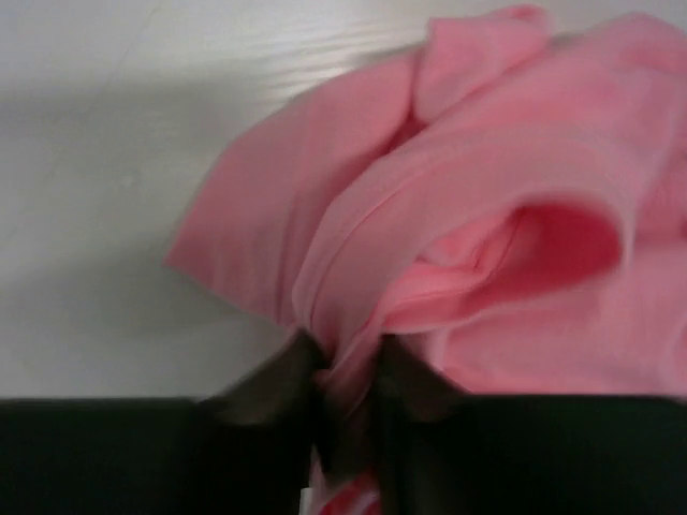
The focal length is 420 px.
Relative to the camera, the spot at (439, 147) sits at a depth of 0.13 meters.
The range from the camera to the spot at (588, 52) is 0.15 meters.
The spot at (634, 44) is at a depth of 0.15 meters.
